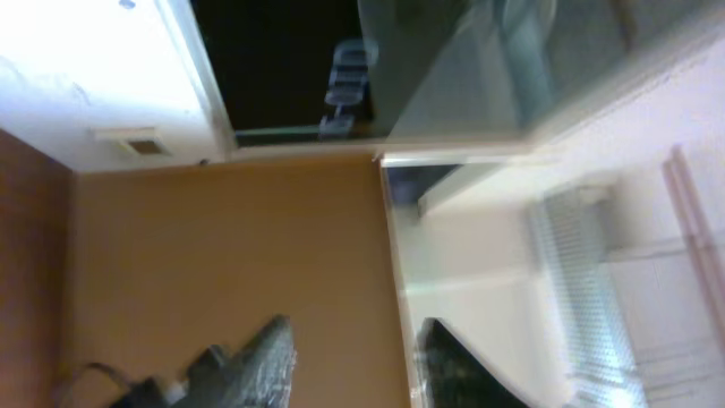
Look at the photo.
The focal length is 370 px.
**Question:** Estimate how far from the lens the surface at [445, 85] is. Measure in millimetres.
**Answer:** Its depth is about 1073 mm.

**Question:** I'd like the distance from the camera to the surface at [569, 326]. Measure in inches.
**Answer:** The depth is 60.3 in.

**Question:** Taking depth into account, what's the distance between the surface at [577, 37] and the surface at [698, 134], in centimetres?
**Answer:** About 37.6 cm, straight-line.

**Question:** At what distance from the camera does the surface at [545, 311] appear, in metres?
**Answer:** About 1.682 m.

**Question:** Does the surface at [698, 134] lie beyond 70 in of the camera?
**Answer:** No

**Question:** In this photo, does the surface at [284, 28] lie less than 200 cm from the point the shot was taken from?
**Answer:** Yes

